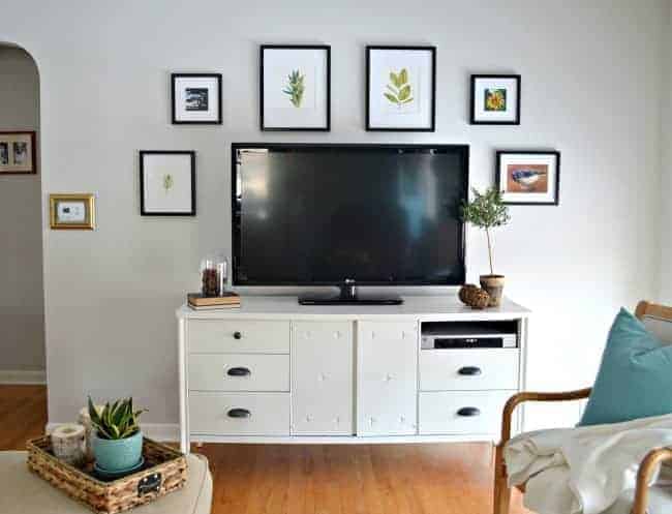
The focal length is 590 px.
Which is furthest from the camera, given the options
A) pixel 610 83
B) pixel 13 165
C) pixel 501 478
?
pixel 13 165

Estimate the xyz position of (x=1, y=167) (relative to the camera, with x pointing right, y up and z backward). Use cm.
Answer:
(-230, 62, -406)

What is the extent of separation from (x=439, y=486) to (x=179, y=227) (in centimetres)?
186

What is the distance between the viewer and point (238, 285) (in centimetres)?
302

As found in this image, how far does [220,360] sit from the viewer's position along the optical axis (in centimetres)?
272

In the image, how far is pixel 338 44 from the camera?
314 cm

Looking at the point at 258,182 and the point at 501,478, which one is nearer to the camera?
the point at 501,478

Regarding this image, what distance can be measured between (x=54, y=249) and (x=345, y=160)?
1650 mm

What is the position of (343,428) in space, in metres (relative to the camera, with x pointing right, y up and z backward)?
(0.04, -0.80, -2.75)

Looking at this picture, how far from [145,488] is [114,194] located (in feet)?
6.57

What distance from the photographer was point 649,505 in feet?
5.28

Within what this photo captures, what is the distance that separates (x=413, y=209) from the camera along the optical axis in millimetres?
2971

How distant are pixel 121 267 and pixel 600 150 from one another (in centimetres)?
268

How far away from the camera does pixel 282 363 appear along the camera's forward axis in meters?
2.72

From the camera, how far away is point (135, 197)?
318cm

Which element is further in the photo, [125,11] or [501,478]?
[125,11]

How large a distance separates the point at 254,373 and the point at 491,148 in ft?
5.66

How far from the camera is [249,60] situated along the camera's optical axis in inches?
124

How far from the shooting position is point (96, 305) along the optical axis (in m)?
3.22

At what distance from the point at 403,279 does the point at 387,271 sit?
9 cm

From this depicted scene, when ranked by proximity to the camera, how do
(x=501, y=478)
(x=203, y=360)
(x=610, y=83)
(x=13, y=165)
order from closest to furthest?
(x=501, y=478) < (x=203, y=360) < (x=610, y=83) < (x=13, y=165)

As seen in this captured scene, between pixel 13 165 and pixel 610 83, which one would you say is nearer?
pixel 610 83

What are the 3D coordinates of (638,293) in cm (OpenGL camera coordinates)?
(168, -20, -329)
